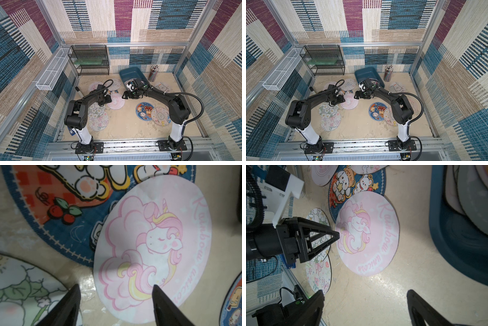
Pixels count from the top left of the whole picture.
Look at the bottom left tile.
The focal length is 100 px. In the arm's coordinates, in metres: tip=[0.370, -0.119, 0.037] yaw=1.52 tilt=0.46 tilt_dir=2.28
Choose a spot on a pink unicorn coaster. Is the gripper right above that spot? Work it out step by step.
Pink unicorn coaster: pixel (151, 246)
Going straight down, the gripper lands at: (115, 279)
Gap right in the image ≈ 0.044 m
Gap up in the image ≈ 0.031 m
Image right, in the arm's axes = (cos(yaw), sin(yaw)) = (cos(1.52), sin(1.52)) = (0.051, 0.999)
Image up, in the arm's axes = (-sin(yaw), cos(yaw)) = (-0.999, 0.051)
Move = gap right × image right + gap up × image up = 0.044 × (0.051, 0.999) + 0.031 × (-0.999, 0.051) = (-0.029, 0.046) m
New position = tip + move = (0.370, -0.119) + (-0.029, 0.046) = (0.341, -0.073) m
Length of the move = √((-0.029)² + 0.046²) = 0.054 m
Lined up (within 0.02 m)? 0.054 ≥ 0.02, so no
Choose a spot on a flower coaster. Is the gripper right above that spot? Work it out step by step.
Flower coaster: pixel (9, 282)
Going straight down, the gripper lands at: (115, 279)
Gap right in the image ≈ -0.087 m
Gap up in the image ≈ 0.017 m, ignoring height (the point only appears below the landing spot because of the viewpoint)
Image right, in the arm's axes = (cos(yaw), sin(yaw)) = (cos(1.52), sin(1.52)) = (0.051, 0.999)
Image up, in the arm's axes = (-sin(yaw), cos(yaw)) = (-0.999, 0.051)
Move = gap right × image right + gap up × image up = -0.087 × (0.051, 0.999) + 0.017 × (-0.999, 0.051) = (-0.021, -0.086) m
New position = tip + move = (0.370, -0.119) + (-0.021, -0.086) = (0.349, -0.205) m
Length of the move = √((-0.021)² + (-0.086)²) = 0.089 m
Lined up (within 0.02 m)? 0.089 ≥ 0.02, so no
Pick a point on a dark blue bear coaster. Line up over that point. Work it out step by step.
Dark blue bear coaster: pixel (72, 196)
Going straight down, the gripper lands at: (115, 279)
Gap right in the image ≈ -0.036 m
Gap up in the image ≈ 0.080 m
Image right, in the arm's axes = (cos(yaw), sin(yaw)) = (cos(1.52), sin(1.52)) = (0.051, 0.999)
Image up, in the arm's axes = (-sin(yaw), cos(yaw)) = (-0.999, 0.051)
Move = gap right × image right + gap up × image up = -0.036 × (0.051, 0.999) + 0.080 × (-0.999, 0.051) = (-0.082, -0.032) m
New position = tip + move = (0.370, -0.119) + (-0.082, -0.032) = (0.288, -0.151) m
Length of the move = √((-0.082)² + (-0.032)²) = 0.088 m
Lined up to begin with (within 0.02 m)? 0.088 ≥ 0.02, so no
